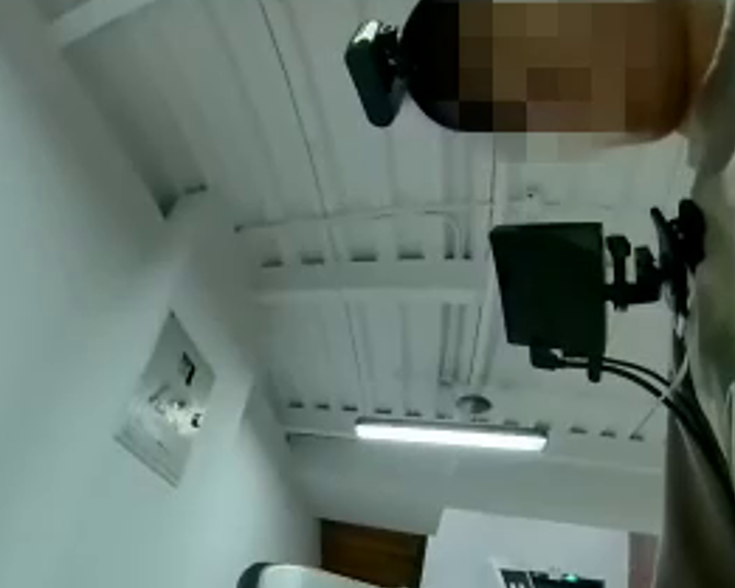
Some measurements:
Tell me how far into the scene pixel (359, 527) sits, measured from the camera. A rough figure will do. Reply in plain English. That's 15 feet.
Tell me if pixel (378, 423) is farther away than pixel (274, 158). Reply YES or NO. YES
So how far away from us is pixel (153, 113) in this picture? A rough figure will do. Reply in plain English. I'd estimate 6 feet.
